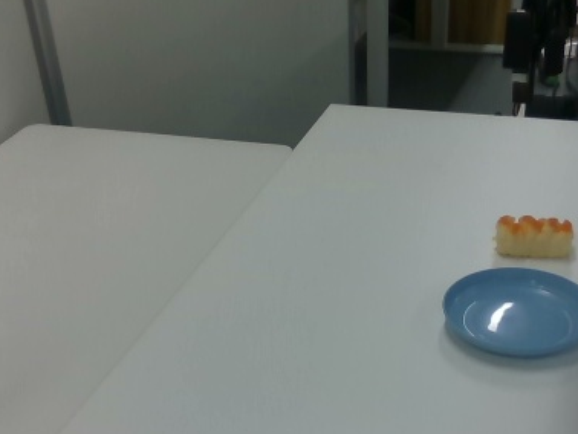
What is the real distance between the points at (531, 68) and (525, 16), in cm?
5.8
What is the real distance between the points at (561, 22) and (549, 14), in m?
0.049
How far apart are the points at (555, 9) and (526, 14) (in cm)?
5.2
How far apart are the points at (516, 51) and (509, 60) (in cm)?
2.4
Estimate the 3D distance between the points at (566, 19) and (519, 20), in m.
0.101
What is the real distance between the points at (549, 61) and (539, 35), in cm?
8.8
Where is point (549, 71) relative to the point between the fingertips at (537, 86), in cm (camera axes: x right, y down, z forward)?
2.2, -2.6, 2.8
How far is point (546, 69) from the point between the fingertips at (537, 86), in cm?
4.4
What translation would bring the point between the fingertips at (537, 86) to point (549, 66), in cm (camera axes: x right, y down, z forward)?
2.1, -3.0, 2.5
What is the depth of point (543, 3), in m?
0.969
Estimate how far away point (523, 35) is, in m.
0.957
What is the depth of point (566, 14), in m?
1.018
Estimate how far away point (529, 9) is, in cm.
96.4
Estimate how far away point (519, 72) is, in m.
0.995
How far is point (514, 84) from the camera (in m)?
1.007
